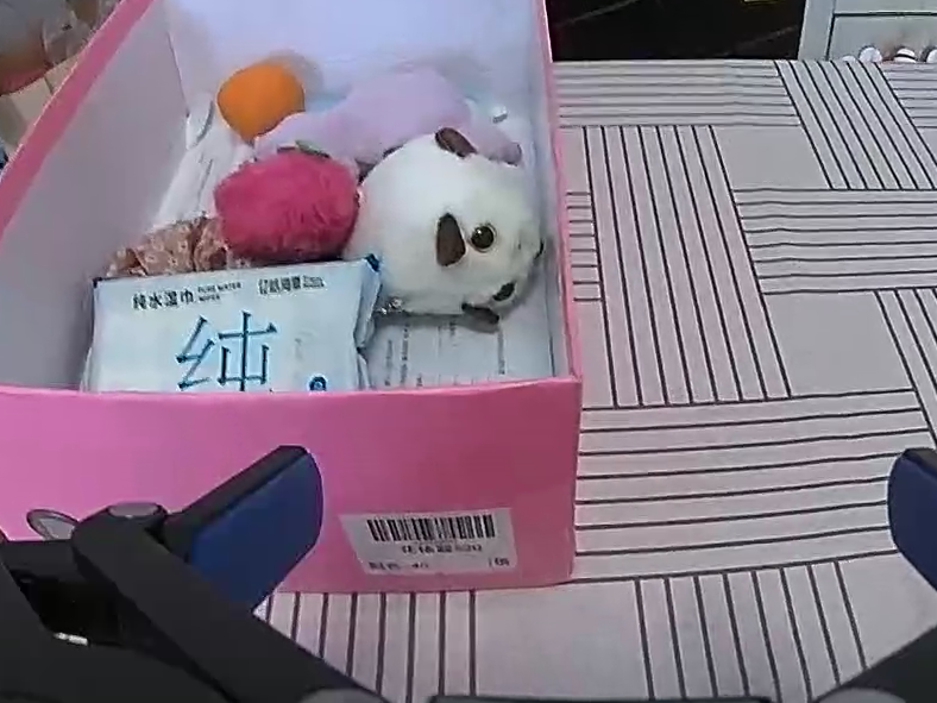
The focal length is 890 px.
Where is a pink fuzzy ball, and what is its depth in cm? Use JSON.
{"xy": [289, 204], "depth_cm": 31.6}
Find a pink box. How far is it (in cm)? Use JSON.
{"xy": [234, 425], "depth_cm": 20.7}
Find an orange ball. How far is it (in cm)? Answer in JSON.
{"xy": [262, 96], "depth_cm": 41.4}
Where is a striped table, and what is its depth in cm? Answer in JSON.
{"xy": [890, 255], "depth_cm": 41.5}
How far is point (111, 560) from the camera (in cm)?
7.7
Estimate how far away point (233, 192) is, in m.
0.318
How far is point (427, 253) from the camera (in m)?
0.326
